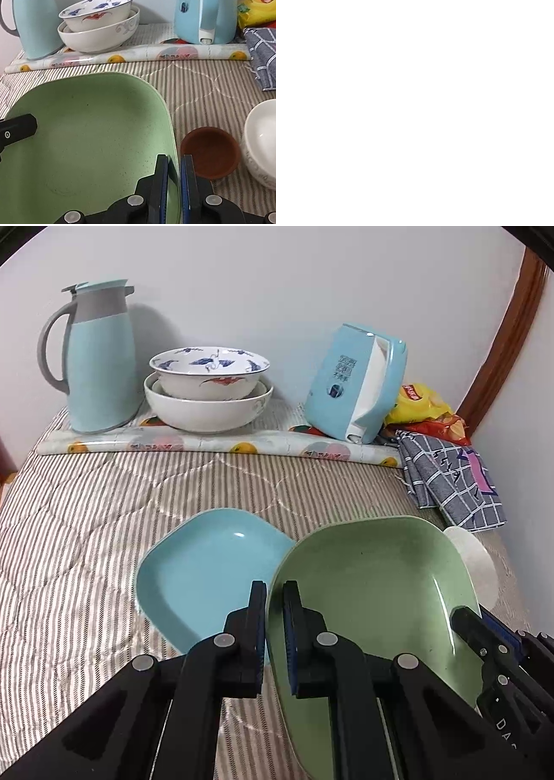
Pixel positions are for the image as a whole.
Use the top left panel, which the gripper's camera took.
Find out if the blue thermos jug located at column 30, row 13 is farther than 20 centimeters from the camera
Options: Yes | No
Yes
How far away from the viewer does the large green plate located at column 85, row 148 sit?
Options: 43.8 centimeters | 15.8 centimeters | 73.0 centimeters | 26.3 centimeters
15.8 centimeters
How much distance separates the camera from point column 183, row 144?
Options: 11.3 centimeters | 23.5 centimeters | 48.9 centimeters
23.5 centimeters
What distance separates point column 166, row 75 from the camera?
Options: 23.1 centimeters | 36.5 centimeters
36.5 centimeters
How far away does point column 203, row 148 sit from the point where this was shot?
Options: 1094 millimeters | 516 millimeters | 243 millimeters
243 millimeters
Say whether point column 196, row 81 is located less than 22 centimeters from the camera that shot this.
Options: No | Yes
No
